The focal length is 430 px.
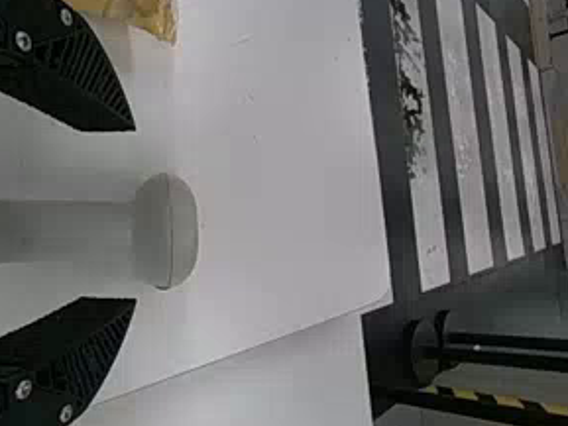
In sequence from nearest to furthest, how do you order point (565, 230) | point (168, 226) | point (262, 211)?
point (168, 226) < point (262, 211) < point (565, 230)

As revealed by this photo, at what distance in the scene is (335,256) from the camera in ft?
1.48

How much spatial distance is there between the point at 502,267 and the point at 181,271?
365.3 cm

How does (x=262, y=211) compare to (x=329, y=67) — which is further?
(x=329, y=67)

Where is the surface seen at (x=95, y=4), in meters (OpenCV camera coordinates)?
(-0.113, -0.125, 0.251)

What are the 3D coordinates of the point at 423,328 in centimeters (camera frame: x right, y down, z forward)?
(71.0, 59.2, 218.7)

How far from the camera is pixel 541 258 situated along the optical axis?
176.02 inches

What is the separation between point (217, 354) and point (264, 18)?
0.31 metres

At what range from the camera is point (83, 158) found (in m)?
0.27

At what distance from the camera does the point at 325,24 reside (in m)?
0.49

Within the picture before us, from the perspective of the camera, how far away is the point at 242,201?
0.36 metres

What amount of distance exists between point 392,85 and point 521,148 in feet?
8.85

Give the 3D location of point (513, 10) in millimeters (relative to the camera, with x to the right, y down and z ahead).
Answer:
(2599, -2294, 4840)

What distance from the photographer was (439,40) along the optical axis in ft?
9.63

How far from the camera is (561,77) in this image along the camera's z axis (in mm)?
6112

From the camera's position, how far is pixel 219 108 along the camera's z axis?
35.4cm

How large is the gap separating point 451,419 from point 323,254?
204.4 cm

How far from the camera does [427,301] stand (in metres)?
2.33

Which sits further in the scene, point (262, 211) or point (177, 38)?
point (262, 211)

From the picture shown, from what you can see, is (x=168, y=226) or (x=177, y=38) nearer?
(x=168, y=226)

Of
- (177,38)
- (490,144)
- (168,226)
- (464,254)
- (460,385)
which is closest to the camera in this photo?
(168,226)

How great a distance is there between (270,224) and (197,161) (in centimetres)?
9.2

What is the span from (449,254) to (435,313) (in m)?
0.42
